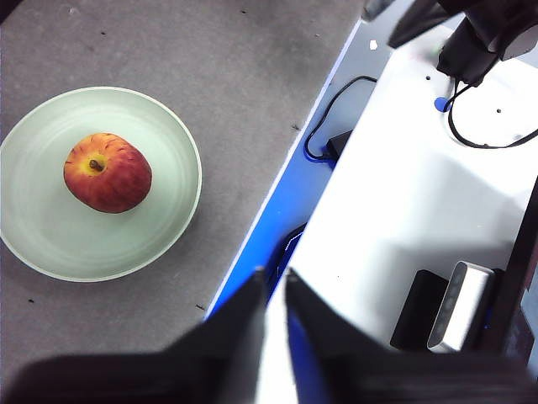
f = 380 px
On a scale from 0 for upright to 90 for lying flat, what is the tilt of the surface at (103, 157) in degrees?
about 76 deg
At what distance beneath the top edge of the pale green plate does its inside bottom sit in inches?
about 0.8 in
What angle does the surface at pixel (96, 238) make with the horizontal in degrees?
about 8 deg
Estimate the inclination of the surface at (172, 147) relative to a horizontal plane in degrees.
about 19 deg
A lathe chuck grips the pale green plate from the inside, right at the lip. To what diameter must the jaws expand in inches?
about 7.0 in
